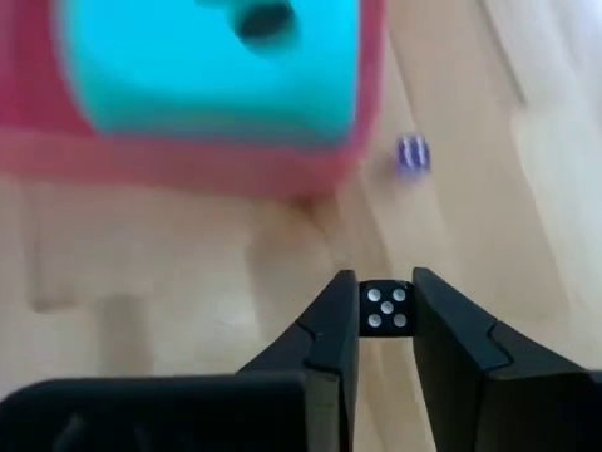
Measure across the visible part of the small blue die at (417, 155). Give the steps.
Actual span ≈ 1.4 cm
Edge pixels: (398, 155), (429, 155)
Apparent span = 429 − 398 = 31 px
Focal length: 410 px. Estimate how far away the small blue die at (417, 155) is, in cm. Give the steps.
Depth = focal length × actual span ÷ apparent span = 410 × 1.4 ÷ 31 = 18.5 cm
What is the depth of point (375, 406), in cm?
16.3
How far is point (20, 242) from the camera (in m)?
0.17
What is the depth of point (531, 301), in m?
0.18
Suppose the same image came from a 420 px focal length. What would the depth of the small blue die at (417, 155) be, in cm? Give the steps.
Depth = focal length × actual span ÷ apparent span = 420 × 1.4 ÷ 31 = 19.0 cm
